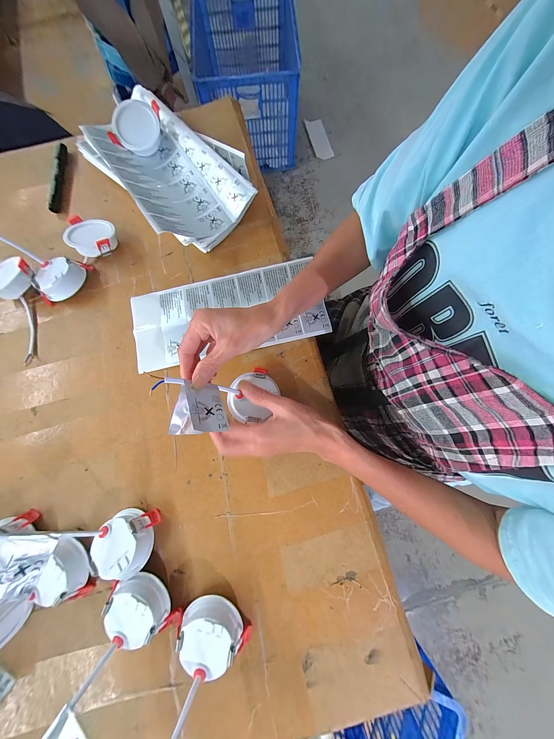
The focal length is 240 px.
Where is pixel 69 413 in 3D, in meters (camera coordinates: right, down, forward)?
(-0.301, 0.064, 0.342)

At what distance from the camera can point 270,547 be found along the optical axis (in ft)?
0.98

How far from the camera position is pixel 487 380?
172mm

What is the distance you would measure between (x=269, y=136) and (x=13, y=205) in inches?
54.27

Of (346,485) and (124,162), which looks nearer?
(346,485)

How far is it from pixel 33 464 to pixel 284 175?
71.18 inches

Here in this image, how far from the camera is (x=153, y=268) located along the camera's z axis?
0.39 m

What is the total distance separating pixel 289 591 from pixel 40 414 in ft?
1.37

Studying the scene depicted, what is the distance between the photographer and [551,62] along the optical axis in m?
0.12

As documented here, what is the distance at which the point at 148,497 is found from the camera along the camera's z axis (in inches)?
12.40

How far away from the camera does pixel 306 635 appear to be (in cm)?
28.0

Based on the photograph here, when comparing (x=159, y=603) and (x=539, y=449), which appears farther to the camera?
(x=159, y=603)

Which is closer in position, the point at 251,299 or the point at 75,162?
the point at 251,299

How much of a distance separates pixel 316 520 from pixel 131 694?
0.936 feet

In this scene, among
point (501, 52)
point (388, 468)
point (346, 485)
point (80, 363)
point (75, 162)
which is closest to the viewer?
point (501, 52)

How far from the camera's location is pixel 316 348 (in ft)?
1.16

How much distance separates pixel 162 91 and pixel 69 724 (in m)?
2.16

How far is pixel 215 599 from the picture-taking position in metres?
0.28

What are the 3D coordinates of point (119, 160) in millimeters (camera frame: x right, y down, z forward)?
(-258, -342, 385)

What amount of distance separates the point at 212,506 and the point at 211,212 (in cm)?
44.0

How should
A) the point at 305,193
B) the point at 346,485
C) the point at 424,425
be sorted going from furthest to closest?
1. the point at 305,193
2. the point at 346,485
3. the point at 424,425

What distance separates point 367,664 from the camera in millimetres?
270

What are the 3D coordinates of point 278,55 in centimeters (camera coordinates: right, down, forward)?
(0.9, -194.3, 145.6)
